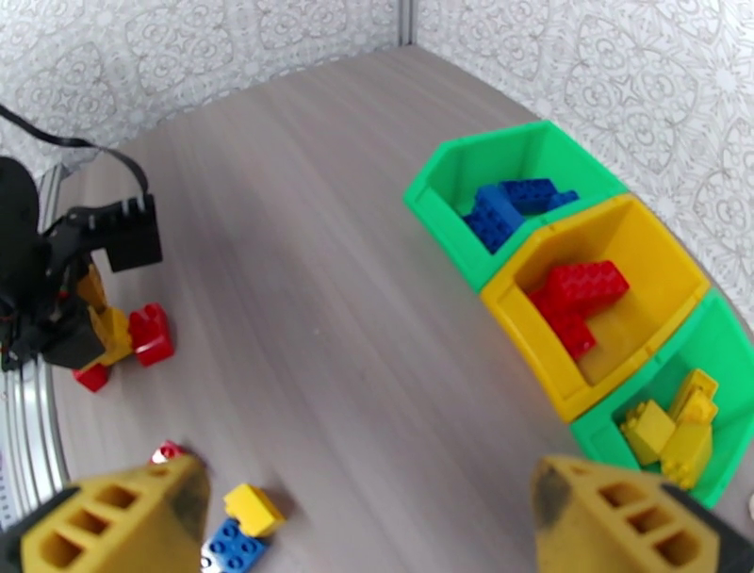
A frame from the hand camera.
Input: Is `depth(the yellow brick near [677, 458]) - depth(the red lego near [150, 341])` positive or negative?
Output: Negative.
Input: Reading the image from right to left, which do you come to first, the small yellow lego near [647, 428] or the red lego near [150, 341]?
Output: The small yellow lego.
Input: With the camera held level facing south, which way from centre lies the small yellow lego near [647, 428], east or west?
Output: West.
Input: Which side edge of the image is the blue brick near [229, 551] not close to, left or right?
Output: Right.
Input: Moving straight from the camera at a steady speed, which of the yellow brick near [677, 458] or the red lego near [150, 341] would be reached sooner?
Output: The yellow brick.
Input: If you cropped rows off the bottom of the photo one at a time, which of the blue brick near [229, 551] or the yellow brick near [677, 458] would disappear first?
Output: The blue brick.
